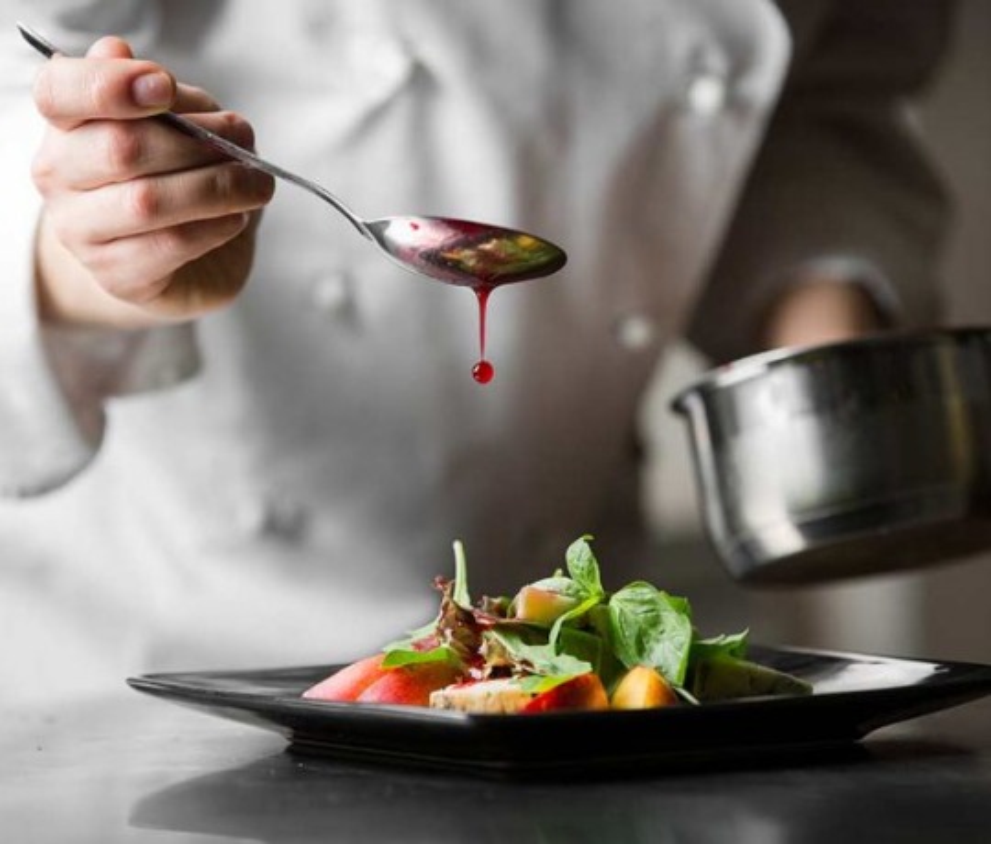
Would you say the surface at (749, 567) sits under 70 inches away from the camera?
yes
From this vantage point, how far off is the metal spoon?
33.6 inches
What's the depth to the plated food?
29.6 inches
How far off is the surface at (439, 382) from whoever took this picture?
46.9 inches
